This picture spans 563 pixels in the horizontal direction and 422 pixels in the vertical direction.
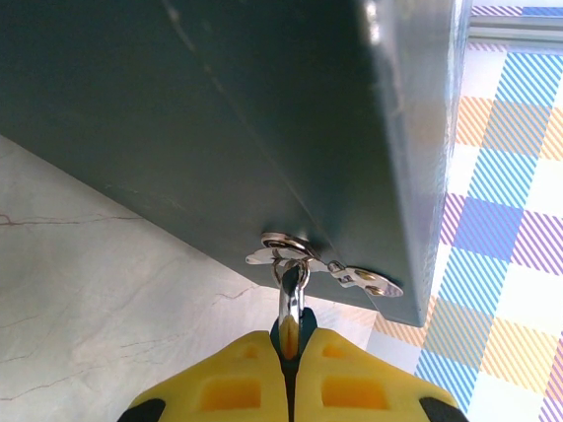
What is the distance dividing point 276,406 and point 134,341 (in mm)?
100

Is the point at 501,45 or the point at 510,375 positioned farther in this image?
the point at 501,45

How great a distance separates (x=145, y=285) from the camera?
141 millimetres

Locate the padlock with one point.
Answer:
(293,292)

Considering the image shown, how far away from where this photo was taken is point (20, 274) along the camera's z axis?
0.100 metres

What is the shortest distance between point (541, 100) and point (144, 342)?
2.376 ft

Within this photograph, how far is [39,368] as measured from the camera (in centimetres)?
11.2

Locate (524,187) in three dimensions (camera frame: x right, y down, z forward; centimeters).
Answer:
(39.5, -3.8, 61.8)

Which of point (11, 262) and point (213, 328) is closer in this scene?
point (11, 262)

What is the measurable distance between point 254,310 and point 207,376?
0.513ft

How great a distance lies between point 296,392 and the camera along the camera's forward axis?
6.5 cm

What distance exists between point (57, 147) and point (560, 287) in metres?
0.692

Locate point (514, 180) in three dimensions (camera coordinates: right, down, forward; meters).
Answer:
(0.383, -0.050, 0.626)

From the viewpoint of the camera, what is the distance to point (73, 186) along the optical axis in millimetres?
106

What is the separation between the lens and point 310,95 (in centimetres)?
4.4

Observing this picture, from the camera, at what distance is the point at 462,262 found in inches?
24.97

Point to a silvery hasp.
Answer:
(317, 263)

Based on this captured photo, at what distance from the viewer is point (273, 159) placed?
0.198 ft
